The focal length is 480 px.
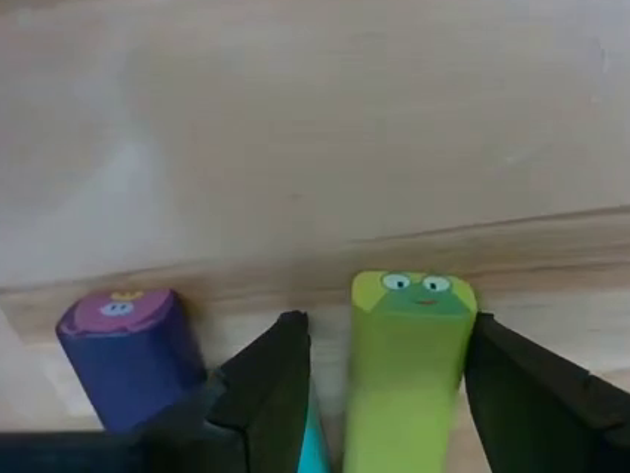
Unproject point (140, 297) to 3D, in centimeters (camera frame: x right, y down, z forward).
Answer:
(-3.9, 1.4, 11.0)

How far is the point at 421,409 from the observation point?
0.337 ft

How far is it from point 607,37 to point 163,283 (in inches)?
3.92

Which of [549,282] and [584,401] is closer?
[584,401]

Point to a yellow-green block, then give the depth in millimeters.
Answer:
[406, 355], 95 millimeters

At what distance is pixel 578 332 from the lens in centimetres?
10.6

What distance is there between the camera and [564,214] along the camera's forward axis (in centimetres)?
9.3

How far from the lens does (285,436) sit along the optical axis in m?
0.078

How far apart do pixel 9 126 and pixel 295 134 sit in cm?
5.6

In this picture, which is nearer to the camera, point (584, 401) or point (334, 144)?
point (584, 401)

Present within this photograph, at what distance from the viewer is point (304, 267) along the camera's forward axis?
4.14 inches

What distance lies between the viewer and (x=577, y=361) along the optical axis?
0.111m

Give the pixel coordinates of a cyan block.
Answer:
(309,467)

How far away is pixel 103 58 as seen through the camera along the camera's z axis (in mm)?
88

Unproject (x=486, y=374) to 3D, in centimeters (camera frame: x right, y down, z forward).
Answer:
(3.2, 2.6, 8.6)

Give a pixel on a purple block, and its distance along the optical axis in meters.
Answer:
[131, 347], 0.103 meters

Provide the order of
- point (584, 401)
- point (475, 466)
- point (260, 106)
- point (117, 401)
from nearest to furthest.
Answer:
point (584, 401) → point (260, 106) → point (117, 401) → point (475, 466)

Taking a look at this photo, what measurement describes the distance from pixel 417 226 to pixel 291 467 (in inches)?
2.03

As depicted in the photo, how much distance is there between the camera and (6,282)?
11.6 centimetres

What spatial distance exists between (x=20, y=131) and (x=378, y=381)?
3.42 inches
